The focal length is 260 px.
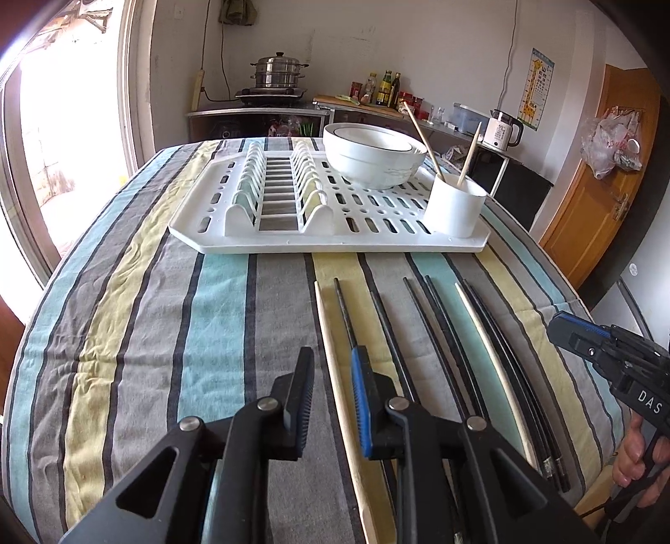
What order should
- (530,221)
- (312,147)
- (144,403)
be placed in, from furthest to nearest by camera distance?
(530,221)
(312,147)
(144,403)

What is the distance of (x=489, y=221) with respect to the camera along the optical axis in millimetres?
370

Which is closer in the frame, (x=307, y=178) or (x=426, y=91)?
(x=307, y=178)

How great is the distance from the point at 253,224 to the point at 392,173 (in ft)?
0.626

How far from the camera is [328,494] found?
0.107 m

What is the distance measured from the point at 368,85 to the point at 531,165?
1.425 m

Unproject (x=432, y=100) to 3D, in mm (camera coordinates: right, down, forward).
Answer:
(645, -1188, 1220)

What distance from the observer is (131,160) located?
0.789m

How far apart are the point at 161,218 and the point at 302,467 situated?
0.300 m

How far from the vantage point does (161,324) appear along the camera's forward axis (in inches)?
6.50

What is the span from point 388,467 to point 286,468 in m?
0.059

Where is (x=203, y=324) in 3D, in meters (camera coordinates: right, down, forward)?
(-0.093, 0.027, 0.172)

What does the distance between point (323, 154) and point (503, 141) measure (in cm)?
121.7

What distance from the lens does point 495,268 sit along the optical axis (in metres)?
0.276

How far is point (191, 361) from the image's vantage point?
0.493 feet

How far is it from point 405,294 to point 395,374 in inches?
3.13

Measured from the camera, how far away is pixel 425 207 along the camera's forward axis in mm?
337

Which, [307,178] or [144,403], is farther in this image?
[307,178]

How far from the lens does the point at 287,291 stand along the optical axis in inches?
8.08

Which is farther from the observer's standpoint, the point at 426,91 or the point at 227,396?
the point at 426,91

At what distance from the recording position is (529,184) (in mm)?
1355

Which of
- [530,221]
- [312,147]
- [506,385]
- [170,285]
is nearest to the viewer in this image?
[506,385]

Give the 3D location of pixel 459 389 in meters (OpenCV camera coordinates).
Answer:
(0.094, 0.074, 0.161)
